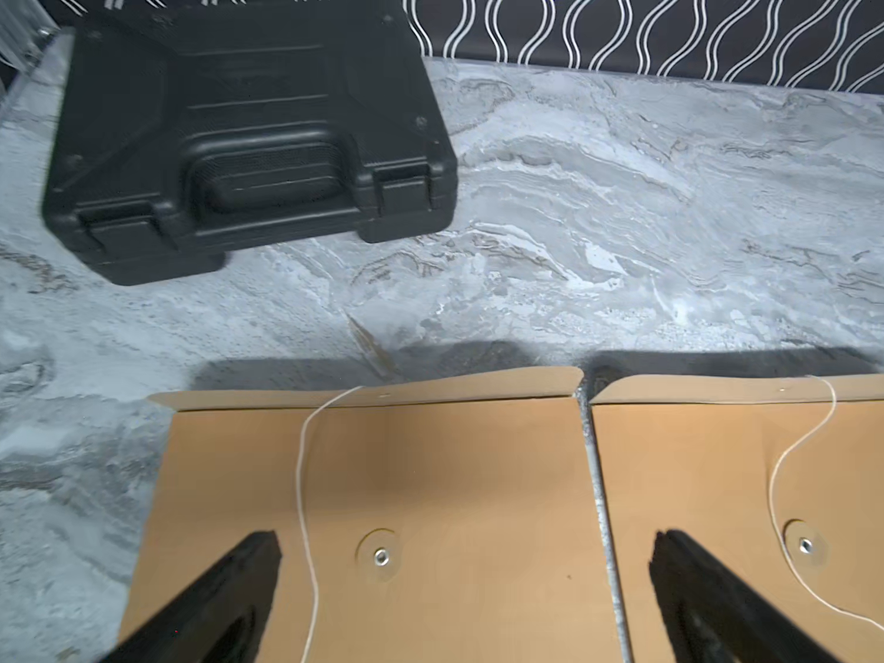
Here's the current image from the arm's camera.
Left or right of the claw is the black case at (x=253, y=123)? left
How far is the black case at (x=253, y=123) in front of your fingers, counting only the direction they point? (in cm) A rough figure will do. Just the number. 21
